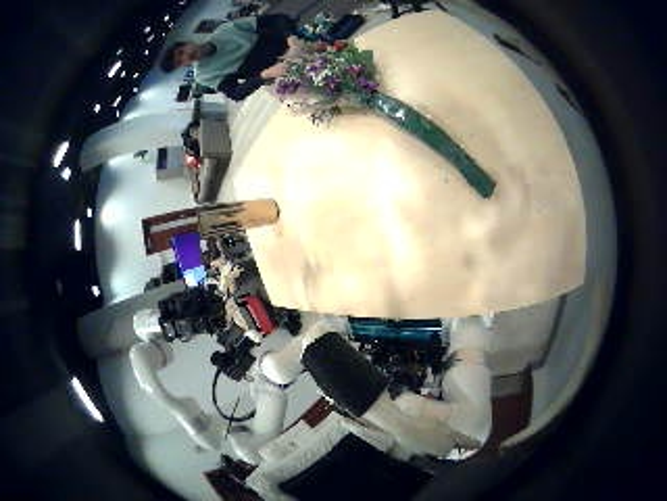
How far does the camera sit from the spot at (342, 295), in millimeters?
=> 477 millimeters
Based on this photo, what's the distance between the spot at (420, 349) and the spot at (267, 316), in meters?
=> 1.761 meters
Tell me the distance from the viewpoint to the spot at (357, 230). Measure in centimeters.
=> 39.1 centimeters
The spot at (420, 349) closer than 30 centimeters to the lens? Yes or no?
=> no
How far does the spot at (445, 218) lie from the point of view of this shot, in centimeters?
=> 25.9 centimeters
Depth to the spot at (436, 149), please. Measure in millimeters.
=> 203 millimeters
